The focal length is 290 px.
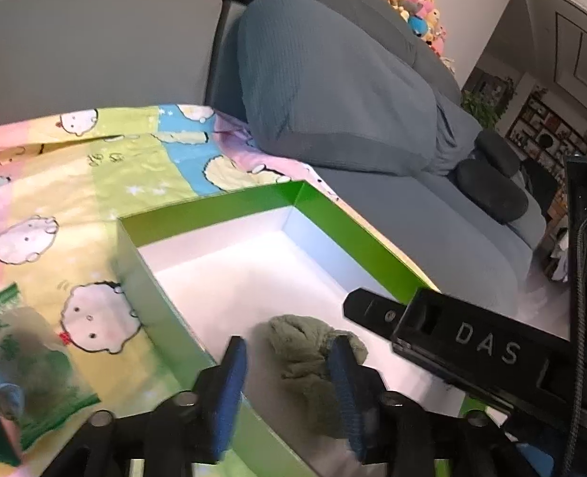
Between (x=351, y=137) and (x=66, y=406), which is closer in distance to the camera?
(x=66, y=406)

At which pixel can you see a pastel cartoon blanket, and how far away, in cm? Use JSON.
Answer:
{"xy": [56, 190], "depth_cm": 27.4}

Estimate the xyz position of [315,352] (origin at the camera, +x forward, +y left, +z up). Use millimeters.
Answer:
(199, -16, -82)

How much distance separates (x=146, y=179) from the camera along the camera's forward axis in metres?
0.35

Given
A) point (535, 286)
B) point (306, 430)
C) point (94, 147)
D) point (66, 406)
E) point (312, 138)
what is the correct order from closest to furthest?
point (66, 406) < point (306, 430) < point (94, 147) < point (312, 138) < point (535, 286)

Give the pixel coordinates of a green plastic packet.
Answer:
(27, 371)

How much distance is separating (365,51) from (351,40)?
4.8 centimetres

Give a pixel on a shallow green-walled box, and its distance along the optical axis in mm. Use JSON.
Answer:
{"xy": [165, 294], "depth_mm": 151}

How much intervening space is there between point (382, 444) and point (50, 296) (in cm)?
25.4

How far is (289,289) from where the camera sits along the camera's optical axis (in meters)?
0.28

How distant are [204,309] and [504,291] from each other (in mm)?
674

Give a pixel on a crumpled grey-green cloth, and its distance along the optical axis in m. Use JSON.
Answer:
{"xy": [307, 351], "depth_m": 0.200}

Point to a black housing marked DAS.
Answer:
(483, 347)

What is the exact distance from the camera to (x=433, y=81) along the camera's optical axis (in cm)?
100.8

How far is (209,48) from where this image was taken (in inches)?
19.37

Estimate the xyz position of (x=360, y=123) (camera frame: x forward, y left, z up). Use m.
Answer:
(0.569, -0.139, 0.243)

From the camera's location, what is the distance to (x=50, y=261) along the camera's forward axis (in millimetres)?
201

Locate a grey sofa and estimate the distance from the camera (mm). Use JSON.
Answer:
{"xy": [341, 86], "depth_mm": 503}

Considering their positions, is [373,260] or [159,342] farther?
[373,260]

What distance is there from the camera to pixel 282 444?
10.8 cm

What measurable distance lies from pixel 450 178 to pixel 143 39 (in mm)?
1284

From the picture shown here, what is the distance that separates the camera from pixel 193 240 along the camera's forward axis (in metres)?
0.25

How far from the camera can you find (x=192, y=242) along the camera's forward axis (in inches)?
9.81
